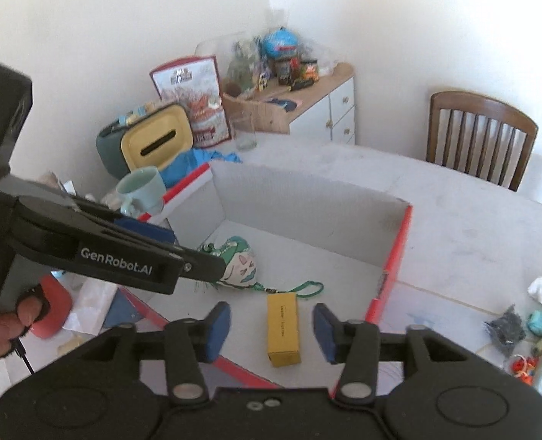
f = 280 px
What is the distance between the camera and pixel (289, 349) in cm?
24.9
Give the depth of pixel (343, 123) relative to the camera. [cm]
105.5
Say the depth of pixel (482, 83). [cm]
77.0
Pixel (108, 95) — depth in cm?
59.3
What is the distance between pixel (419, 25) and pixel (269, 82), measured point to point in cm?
63.6
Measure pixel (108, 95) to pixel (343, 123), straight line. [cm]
83.7
